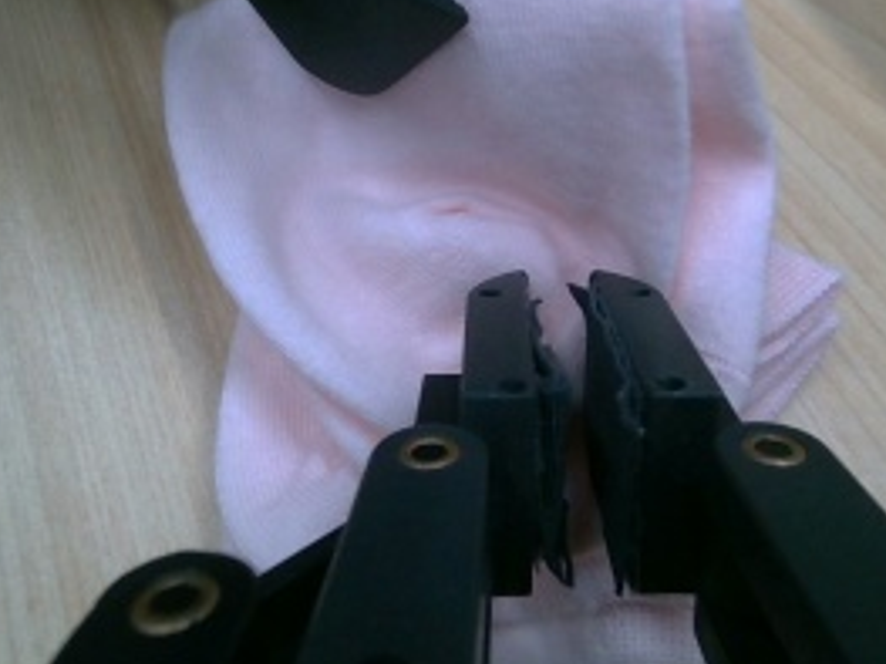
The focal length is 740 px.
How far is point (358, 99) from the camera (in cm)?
10.6
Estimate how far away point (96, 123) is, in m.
0.14
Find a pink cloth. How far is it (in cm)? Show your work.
Position in the image: (554, 156)
Endpoints: (229, 286), (764, 126)
Size in the image = sqrt((764 - 229)^2 + (286 - 126)^2) = 558 px
Real size ≈ 7.4 cm
Distance = focal length * real size / size in the image = 740 * 7.4 / 558 = 9.8 cm
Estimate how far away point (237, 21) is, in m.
0.10
